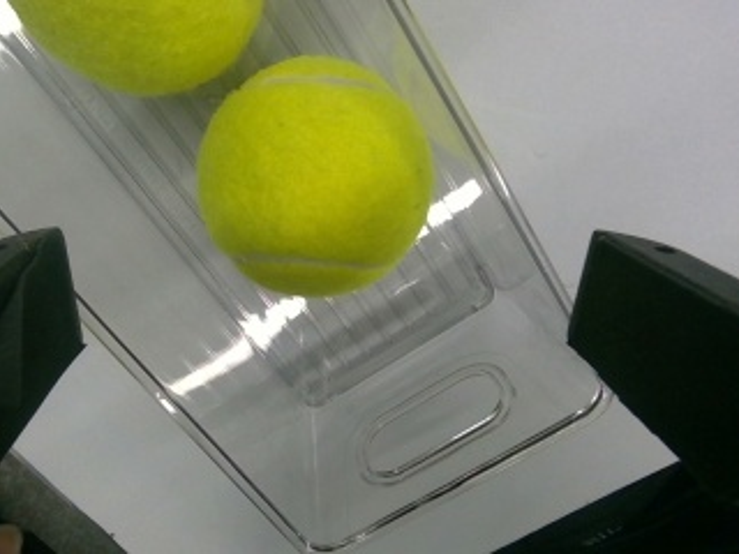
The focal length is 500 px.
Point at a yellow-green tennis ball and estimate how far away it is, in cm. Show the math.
Location: (151, 47)
Edge pixels: (45, 47), (243, 47)
Size in pixels = 243 - 45 = 198 px
True size ~ 4.8 cm
Distance from the camera = focal length * true size / size in pixels = 500 * 4.8 / 198 = 12.1 cm
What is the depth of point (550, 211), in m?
0.189
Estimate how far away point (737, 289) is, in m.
0.067
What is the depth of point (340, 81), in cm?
11.9
